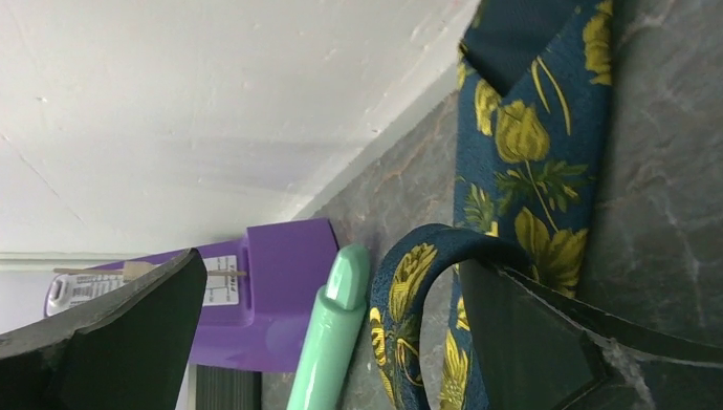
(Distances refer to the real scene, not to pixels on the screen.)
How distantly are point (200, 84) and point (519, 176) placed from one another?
0.620 feet

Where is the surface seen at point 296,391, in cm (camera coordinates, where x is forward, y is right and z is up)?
(30.8, -4.5, -12.8)

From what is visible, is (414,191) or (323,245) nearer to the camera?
(414,191)

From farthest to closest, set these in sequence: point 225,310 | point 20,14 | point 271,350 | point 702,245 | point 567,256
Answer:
point 271,350 → point 225,310 → point 20,14 → point 567,256 → point 702,245

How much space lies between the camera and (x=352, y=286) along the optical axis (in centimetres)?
26.5

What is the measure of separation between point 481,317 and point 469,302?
0.44 inches

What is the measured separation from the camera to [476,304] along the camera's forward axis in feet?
0.45

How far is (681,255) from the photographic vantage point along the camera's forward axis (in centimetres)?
10.9

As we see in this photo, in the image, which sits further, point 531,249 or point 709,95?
point 531,249

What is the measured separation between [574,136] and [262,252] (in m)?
0.24

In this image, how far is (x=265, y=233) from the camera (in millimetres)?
339

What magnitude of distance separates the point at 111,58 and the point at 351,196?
16.9cm

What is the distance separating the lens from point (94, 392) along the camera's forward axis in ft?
0.26

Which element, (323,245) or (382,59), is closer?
(382,59)

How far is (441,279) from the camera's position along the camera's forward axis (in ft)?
0.68

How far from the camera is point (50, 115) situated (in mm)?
279

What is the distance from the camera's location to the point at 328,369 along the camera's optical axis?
289 millimetres

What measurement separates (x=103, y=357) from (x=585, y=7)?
0.470 feet

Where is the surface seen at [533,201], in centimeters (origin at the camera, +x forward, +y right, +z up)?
(13.7, 5.1, 0.1)

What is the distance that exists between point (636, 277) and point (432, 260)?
53 millimetres

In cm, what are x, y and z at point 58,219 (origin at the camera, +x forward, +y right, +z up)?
(52.3, -36.6, -1.8)

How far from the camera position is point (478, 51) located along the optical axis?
0.16 metres

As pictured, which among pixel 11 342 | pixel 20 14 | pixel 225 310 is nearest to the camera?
pixel 11 342
